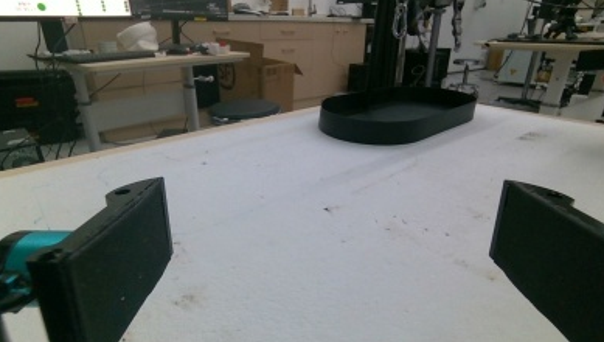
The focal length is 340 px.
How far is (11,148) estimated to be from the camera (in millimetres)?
1280

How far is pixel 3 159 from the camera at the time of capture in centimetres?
127.5

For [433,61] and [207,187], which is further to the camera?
[433,61]

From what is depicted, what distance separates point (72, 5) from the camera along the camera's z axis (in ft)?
4.496

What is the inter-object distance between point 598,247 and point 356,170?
27.4 centimetres

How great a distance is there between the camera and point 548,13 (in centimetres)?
209.2

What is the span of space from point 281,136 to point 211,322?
30.2 centimetres

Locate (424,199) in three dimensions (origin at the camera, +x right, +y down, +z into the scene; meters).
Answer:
(0.102, 0.024, 0.282)

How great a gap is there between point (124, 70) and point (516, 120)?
1.305 metres

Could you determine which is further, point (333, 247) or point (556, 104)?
point (556, 104)

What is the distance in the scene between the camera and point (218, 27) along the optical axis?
245.3 centimetres

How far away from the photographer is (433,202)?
27.6 centimetres

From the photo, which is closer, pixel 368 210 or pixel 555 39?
pixel 368 210

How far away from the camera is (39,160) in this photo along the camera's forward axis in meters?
1.355

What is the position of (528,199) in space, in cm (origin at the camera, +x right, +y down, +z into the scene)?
(5.6, 0.7, 8.4)

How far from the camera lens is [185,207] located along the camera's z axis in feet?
0.856

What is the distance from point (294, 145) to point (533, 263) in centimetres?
33.3
